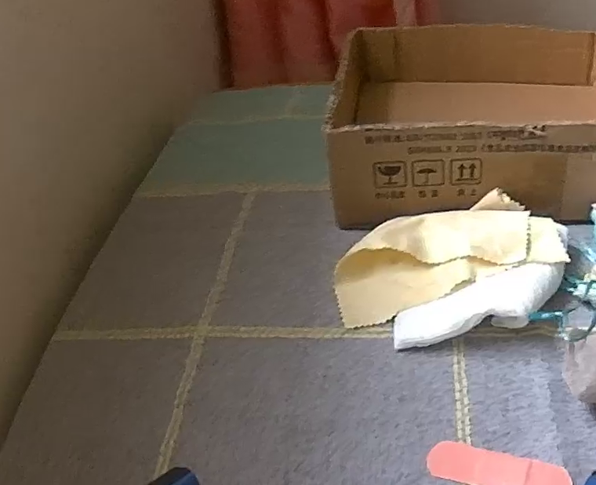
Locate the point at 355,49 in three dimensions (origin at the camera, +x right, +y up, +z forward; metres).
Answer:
(0.049, 0.183, 0.530)

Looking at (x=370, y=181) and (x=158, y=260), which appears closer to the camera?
(x=370, y=181)

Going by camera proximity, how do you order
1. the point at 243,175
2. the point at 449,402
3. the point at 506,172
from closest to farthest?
the point at 449,402
the point at 506,172
the point at 243,175

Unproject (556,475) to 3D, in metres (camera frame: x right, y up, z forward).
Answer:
(0.115, -0.103, 0.229)

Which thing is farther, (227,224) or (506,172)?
(227,224)

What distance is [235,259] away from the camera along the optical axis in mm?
397

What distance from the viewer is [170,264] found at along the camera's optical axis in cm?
40.5

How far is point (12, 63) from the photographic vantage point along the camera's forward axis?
34.7cm

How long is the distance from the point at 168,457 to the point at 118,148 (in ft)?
1.058

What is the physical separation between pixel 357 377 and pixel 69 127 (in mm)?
296

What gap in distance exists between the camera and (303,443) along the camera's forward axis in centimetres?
27.0

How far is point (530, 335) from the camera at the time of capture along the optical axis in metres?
0.306

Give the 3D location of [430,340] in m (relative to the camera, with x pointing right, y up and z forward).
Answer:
(0.070, -0.052, 0.302)

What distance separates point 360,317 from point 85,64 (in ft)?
1.021

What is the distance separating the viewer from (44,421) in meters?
0.306

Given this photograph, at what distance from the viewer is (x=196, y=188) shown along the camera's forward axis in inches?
18.95

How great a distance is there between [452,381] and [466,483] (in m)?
0.063

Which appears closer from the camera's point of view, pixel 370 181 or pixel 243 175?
pixel 370 181

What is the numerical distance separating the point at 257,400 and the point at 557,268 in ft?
0.616

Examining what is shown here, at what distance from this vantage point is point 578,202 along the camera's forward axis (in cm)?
36.6

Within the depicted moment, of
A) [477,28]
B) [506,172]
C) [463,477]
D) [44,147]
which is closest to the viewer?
[463,477]

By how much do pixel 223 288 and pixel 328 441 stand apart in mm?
138

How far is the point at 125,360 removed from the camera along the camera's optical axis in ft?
1.101
